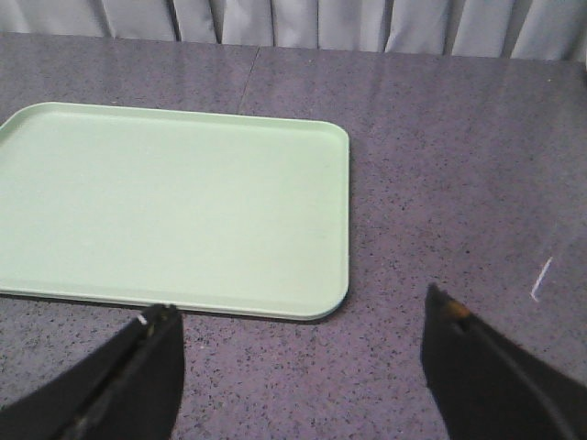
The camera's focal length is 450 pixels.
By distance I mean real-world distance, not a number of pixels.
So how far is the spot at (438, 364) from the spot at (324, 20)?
approx 64.0 cm
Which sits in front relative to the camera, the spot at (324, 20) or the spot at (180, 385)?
The spot at (180, 385), it seems.
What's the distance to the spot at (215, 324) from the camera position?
It's roughly 32.5 cm from the lens.
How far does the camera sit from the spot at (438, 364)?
It's about 10.4 cm away.
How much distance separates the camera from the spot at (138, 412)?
Estimated at 8.9 cm.
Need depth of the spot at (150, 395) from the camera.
Approximately 9.5 cm.
